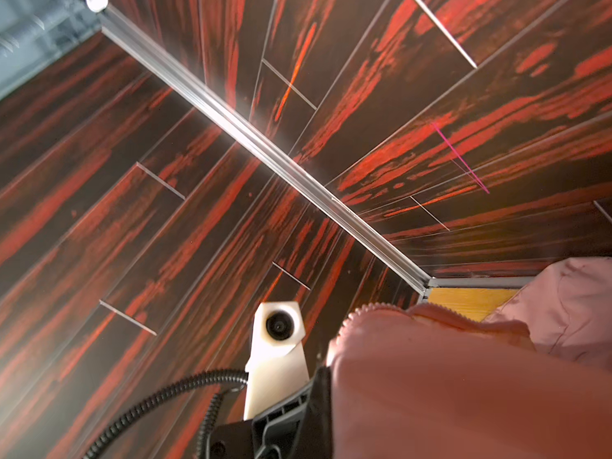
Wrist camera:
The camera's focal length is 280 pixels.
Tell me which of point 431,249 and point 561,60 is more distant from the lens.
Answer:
point 431,249
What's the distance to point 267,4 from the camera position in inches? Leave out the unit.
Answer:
14.1
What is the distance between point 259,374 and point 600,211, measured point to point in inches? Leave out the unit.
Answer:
17.2
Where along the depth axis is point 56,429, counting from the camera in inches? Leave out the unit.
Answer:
19.5
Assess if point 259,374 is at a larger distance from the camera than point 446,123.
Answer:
No
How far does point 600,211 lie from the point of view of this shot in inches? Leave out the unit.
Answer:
12.4
